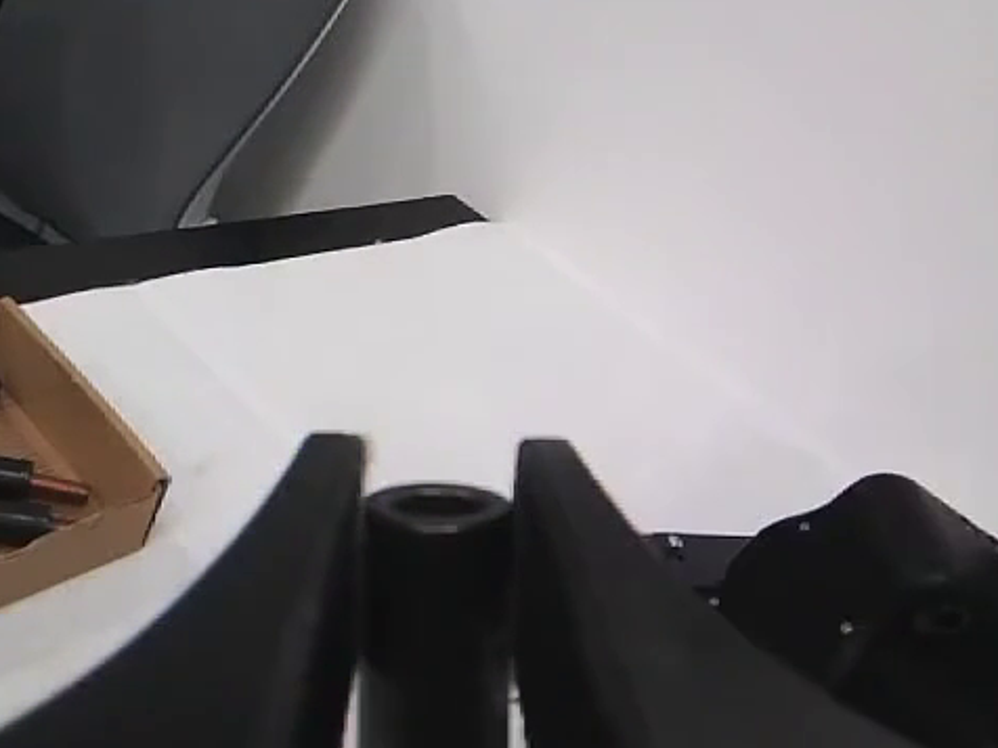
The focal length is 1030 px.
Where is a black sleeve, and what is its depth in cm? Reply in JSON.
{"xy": [435, 617], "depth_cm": 10.2}
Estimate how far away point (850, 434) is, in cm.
75.1
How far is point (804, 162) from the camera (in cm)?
75.7
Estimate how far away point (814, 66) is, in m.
0.745
